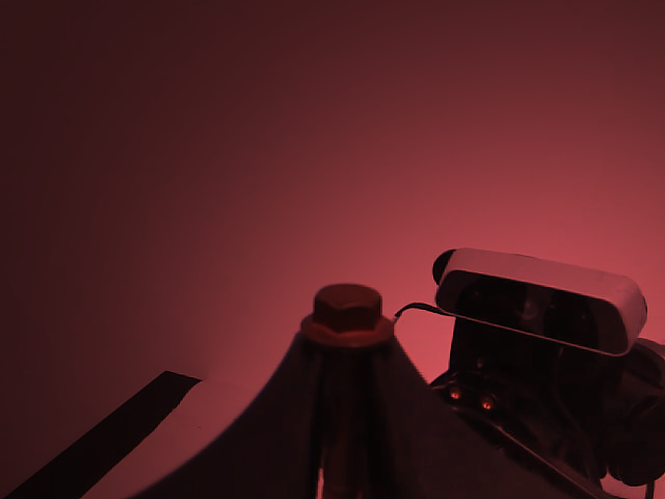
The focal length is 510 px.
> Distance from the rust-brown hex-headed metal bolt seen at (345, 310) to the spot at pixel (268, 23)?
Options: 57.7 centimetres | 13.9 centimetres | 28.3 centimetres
57.7 centimetres
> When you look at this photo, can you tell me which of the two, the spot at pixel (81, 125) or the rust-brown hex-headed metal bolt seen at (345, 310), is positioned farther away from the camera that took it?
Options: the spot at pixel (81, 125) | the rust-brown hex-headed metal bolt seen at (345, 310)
the spot at pixel (81, 125)
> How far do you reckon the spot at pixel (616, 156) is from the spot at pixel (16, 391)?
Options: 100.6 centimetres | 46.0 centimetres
100.6 centimetres
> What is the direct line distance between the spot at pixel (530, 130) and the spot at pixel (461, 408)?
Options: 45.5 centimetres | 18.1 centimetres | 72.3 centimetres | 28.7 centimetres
45.5 centimetres
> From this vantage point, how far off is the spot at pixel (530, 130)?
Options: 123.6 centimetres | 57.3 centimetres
57.3 centimetres
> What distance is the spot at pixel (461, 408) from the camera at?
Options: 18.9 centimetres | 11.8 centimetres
18.9 centimetres
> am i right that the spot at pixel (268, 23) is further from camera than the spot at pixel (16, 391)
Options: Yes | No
No
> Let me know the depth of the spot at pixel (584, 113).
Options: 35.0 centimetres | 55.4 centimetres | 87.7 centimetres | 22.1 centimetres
55.4 centimetres
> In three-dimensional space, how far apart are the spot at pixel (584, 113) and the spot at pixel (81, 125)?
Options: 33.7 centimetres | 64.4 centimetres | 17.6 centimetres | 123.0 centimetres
64.4 centimetres
